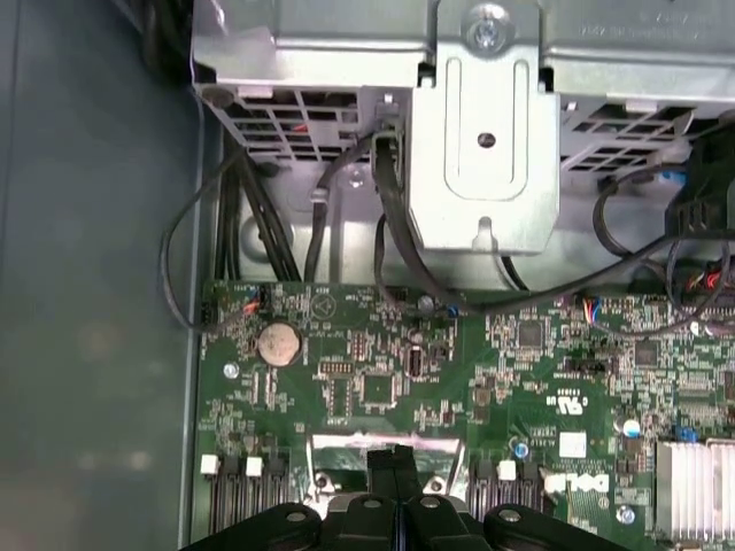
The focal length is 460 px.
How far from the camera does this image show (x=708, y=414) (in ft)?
0.730

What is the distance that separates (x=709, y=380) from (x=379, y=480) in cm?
19.1

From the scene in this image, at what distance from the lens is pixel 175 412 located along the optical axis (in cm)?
20.5

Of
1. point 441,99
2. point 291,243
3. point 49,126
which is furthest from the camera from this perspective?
point 291,243

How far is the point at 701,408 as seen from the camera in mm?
223

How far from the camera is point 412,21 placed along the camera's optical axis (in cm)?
14.9

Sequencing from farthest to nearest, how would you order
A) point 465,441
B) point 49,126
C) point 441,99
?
point 465,441, point 441,99, point 49,126

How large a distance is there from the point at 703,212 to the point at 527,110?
79mm

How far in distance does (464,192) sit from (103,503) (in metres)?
0.158

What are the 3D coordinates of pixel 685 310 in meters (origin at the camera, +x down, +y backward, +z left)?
(0.015, -0.224, -0.159)

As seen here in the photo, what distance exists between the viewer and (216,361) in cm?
22.4

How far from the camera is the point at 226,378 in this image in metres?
0.224

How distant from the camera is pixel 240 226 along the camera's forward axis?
24.4 centimetres

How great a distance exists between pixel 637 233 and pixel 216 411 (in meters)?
0.237

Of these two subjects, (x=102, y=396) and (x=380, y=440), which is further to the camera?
(x=380, y=440)

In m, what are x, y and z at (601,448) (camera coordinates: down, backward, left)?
(0.083, -0.222, -0.116)

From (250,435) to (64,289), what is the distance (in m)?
0.122

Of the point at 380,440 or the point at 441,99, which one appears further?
the point at 380,440

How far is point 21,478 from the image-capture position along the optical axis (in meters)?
0.115

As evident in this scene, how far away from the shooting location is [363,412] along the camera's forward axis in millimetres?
223

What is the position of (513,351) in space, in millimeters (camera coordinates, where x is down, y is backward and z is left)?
(35, -224, -73)

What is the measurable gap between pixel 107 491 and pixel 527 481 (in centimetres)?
17.5
